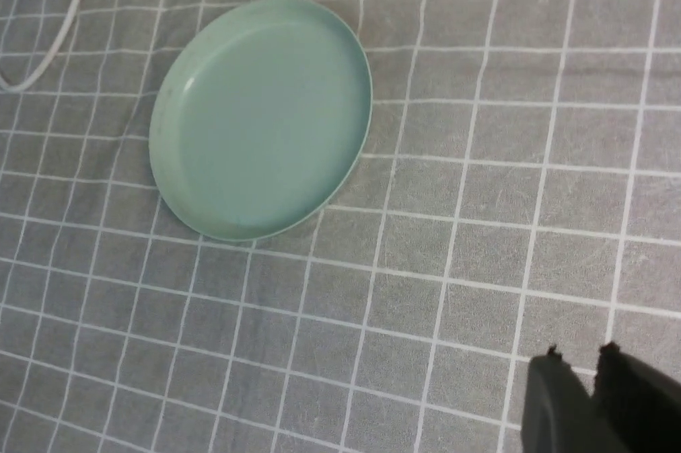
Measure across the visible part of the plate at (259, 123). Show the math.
True size ≈ 19.2 cm
Edge pixels: (175, 213), (346, 25)
Size in the image = √((346 - 175)² + (213 - 25)²) = 254 px
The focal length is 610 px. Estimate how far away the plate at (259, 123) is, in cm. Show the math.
Distance = focal length · true size / size in the image = 610 · 19.2 / 254 = 46.1 cm
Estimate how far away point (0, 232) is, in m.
0.57
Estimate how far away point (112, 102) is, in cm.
54.1
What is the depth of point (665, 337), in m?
0.34
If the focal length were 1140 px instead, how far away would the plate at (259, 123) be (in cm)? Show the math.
Distance = focal length · true size / size in the image = 1140 · 19.2 / 254 = 86.2 cm
